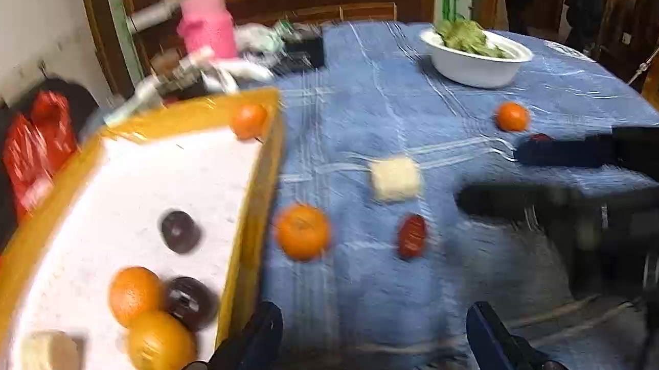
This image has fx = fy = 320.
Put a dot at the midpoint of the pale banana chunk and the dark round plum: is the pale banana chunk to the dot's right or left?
right
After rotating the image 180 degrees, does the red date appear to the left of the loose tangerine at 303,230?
yes
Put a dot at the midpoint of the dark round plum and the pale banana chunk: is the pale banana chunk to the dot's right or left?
right
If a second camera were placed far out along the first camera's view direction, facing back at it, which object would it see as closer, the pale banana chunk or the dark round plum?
the pale banana chunk
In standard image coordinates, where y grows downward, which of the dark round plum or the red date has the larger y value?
the dark round plum
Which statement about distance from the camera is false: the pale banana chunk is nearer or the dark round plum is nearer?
the pale banana chunk is nearer
